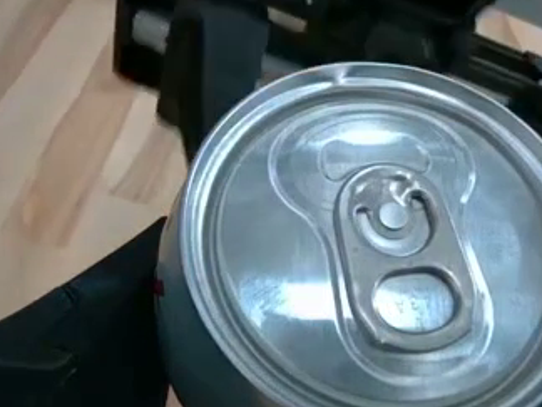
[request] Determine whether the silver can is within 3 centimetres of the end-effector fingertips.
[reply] no
